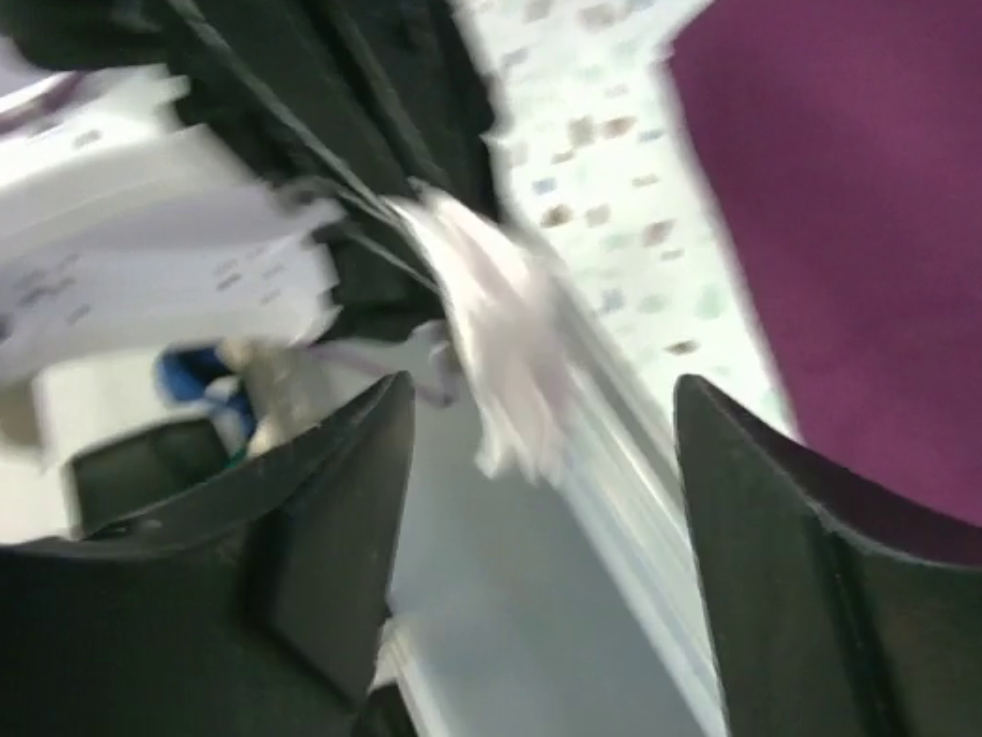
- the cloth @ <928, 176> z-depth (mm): 315
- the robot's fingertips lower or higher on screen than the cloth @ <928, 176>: lower
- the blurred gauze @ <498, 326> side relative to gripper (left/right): left
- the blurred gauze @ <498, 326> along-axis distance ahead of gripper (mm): 21
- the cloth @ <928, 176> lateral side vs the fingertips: right
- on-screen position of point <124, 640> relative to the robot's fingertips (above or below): below
